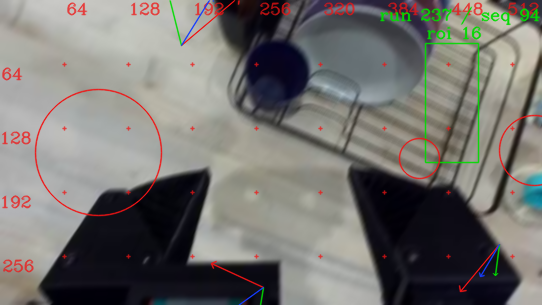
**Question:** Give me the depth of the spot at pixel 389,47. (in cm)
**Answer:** 38.8 centimetres.

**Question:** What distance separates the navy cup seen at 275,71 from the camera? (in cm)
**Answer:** 43.7 centimetres.

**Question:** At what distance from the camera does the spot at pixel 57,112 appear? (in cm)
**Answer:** 42.8 centimetres.

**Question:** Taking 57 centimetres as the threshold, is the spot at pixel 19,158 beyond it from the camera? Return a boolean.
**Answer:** False

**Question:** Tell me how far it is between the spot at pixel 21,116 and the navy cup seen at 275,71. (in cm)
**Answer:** 35.2 centimetres.

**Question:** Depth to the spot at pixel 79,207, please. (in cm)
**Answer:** 42.5 centimetres.

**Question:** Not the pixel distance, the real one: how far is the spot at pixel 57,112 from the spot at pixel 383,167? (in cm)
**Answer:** 48.8 centimetres.

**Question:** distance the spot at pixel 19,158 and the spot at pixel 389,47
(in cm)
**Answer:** 50.8 centimetres.

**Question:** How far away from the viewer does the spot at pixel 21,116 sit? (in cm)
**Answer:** 42.0 centimetres.

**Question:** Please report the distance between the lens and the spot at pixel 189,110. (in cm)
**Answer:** 45.7 centimetres.

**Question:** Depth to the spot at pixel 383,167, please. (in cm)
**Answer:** 49.8 centimetres.

